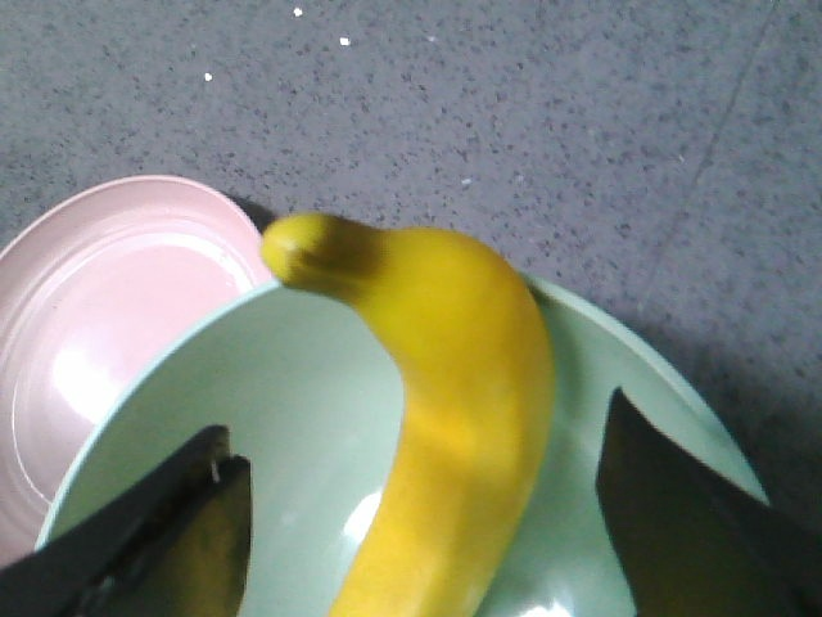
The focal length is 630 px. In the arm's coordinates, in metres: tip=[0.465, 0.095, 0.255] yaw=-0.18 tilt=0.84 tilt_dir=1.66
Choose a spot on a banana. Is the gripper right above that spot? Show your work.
Banana: pixel (443, 302)
Going straight down, the gripper lands at: (492, 509)
Offset right in the picture ≈ 0.004 m
Offset up in the picture ≈ 0.034 m
Picture right, in the arm's axes = (cos(yaw), sin(yaw)) = (cos(-0.18), sin(-0.18)) = (0.984, -0.179)
Picture up, in the arm's axes = (-sin(yaw), cos(yaw)) = (0.179, 0.984)
Move = offset right × picture right + offset up × picture up = 0.004 × (0.984, -0.179) + 0.034 × (0.179, 0.984) = (0.010, 0.033) m
New position = tip + move = (0.465, 0.095) + (0.010, 0.033) = (0.475, 0.128) m
Length of the move = √(0.010² + 0.033²) = 0.034 m
Lined up (within 0.02 m)? 0.034 ≥ 0.02, so no
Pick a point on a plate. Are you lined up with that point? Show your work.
Plate: pixel (287, 366)
Going straight down, the gripper lands at: (492, 509)
Offset right in the picture ≈ -0.069 m
Offset up in the picture ≈ 0.049 m
Picture right, in the arm's axes = (cos(yaw), sin(yaw)) = (cos(-0.18), sin(-0.18)) = (0.984, -0.179)
Picture up, in the arm's axes = (-sin(yaw), cos(yaw)) = (0.179, 0.984)
Move = offset right × picture right + offset up × picture up = -0.069 × (0.984, -0.179) + 0.049 × (0.179, 0.984) = (-0.059, 0.061) m
New position = tip + move = (0.465, 0.095) + (-0.059, 0.061) = (0.406, 0.156) m
Length of the move = √((-0.059)² + 0.061²) = 0.085 m
Lined up (within 0.02 m)? 0.085 ≥ 0.02, so no
